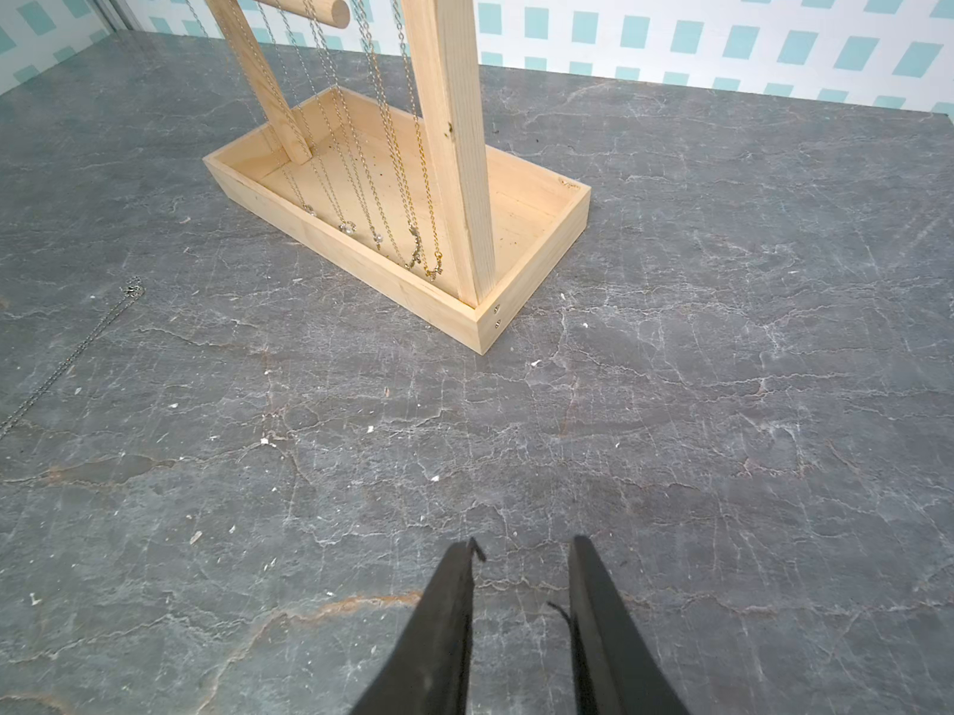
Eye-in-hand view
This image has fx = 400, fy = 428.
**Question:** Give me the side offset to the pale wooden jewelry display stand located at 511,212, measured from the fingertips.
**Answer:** 0.4 inches left

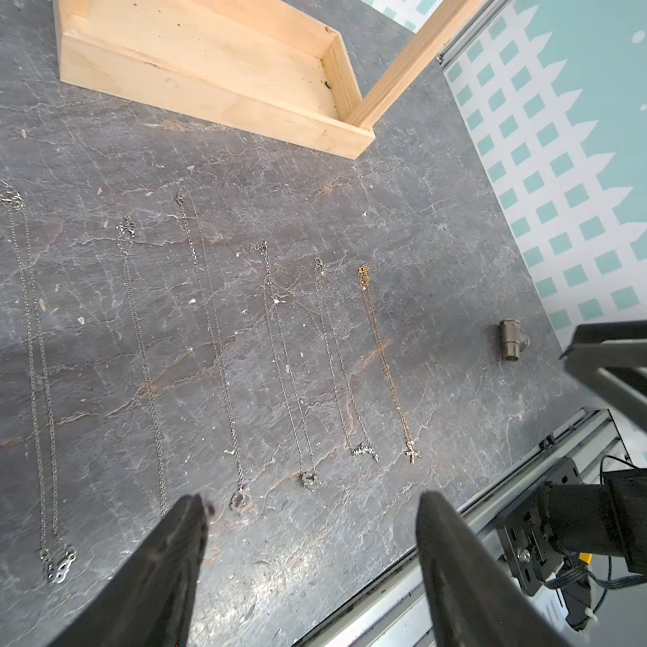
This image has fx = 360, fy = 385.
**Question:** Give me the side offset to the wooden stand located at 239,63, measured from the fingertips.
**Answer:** 2.6 inches left

